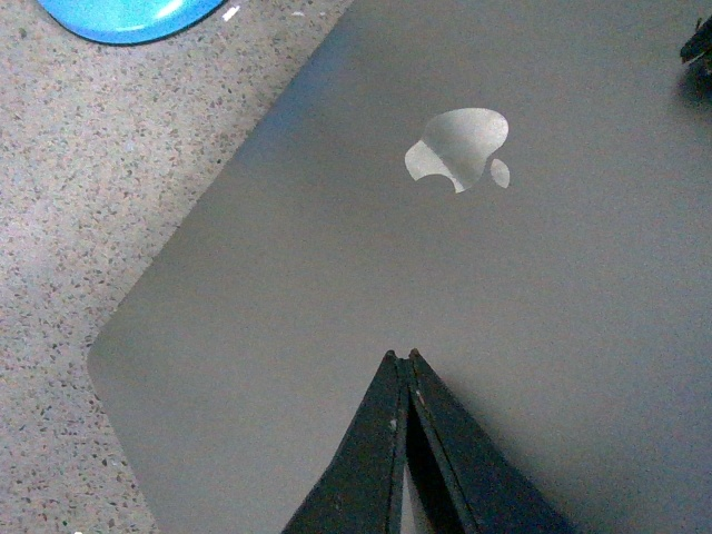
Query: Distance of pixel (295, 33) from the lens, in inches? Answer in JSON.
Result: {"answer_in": 8.7}
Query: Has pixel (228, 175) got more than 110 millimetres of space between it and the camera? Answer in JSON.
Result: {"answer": true}
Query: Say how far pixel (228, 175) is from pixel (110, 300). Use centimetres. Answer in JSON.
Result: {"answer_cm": 8.1}
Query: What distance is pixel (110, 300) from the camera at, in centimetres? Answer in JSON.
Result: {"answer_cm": 20.8}
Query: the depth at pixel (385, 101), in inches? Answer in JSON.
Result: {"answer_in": 7.8}
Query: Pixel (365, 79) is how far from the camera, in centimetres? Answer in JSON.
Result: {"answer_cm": 20.3}
